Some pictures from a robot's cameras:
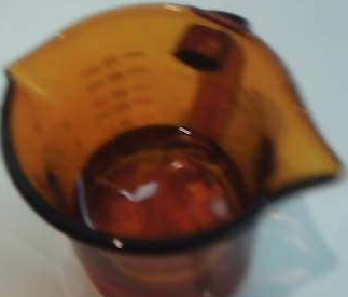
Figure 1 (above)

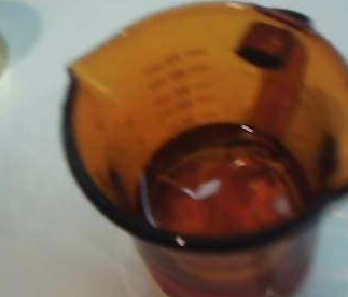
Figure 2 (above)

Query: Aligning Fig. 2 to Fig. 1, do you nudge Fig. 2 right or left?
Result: Left.
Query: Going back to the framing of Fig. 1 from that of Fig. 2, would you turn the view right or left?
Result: Right.
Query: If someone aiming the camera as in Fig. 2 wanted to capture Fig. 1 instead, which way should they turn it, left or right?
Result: Right.
